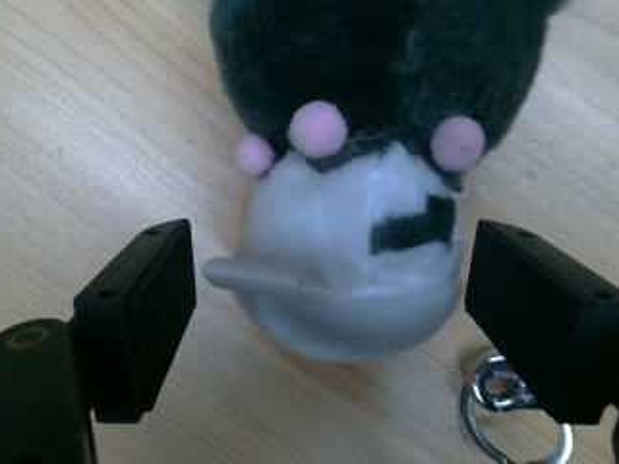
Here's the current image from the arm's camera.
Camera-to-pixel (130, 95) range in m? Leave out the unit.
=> 0.123
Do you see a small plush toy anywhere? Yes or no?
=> Yes
